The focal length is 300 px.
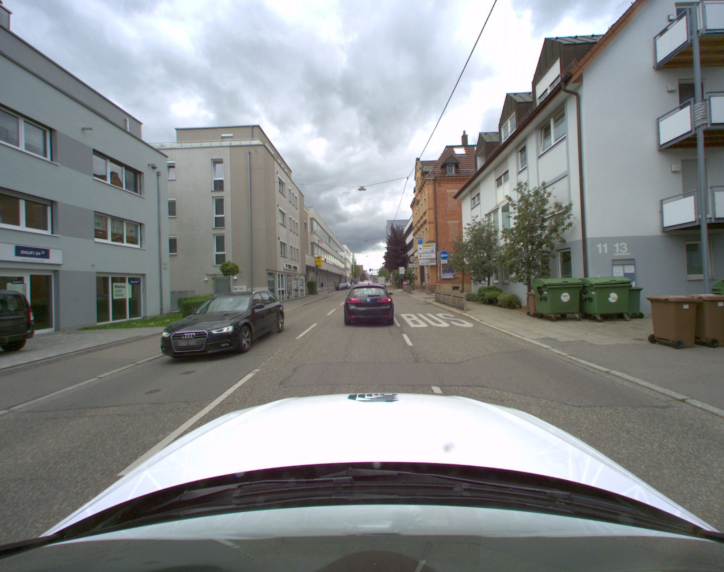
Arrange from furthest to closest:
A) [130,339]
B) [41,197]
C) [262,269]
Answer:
1. [262,269]
2. [41,197]
3. [130,339]

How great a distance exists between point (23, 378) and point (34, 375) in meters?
0.21

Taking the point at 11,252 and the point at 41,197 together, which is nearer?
the point at 11,252

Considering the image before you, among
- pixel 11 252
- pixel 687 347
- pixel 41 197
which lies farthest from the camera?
pixel 41 197

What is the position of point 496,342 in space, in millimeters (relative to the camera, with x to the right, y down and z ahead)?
(3344, 1379, 7430)

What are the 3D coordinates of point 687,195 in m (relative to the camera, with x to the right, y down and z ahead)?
(11.56, -3.18, 10.37)

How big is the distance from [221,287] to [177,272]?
11.3 ft

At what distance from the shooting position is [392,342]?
7.56m

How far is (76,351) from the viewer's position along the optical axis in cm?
806

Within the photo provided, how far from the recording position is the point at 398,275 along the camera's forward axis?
51.3m

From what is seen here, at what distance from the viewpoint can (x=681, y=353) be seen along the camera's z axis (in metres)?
5.62

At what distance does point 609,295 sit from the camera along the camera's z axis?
31.1 feet

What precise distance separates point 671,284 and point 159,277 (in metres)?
23.5

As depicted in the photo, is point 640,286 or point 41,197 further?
point 41,197

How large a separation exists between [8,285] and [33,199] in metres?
3.19

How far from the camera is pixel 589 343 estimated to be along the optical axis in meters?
6.82

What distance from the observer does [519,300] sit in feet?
52.3

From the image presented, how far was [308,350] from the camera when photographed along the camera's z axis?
7.08 m

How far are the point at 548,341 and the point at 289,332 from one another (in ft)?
24.4

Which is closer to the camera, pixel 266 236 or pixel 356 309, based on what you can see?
pixel 356 309

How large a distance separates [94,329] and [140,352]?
6.34 m

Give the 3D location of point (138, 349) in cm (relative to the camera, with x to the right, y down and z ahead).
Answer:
(-593, 167, 821)

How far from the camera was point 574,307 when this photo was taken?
9.93m
